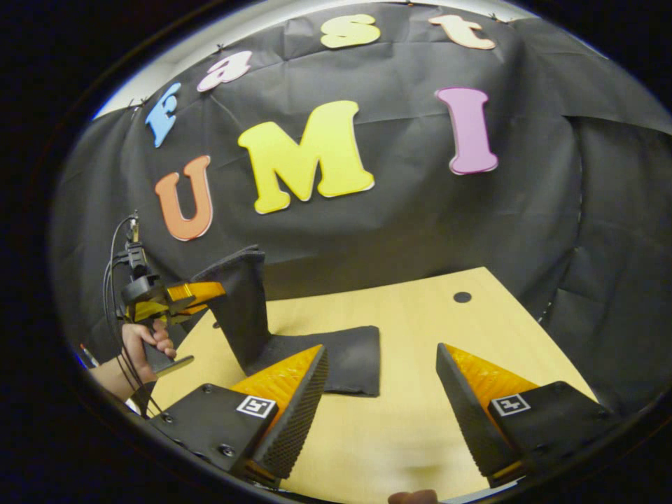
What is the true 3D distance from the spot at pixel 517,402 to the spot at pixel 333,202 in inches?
Roughly 23.6 inches.
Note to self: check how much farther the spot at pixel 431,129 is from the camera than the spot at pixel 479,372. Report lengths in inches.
The spot at pixel 431,129 is farther by 15.4 inches.
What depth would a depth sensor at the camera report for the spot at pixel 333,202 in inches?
The camera is 23.6 inches from the spot at pixel 333,202.
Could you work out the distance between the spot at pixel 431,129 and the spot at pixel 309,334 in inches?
28.3 inches
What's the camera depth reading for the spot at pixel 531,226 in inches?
Close to 20.9 inches.
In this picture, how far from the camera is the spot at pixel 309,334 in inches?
Maybe 23.4 inches.
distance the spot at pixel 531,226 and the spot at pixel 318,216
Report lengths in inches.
Roughly 27.2 inches in a straight line.
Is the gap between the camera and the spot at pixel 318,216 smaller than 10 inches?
no
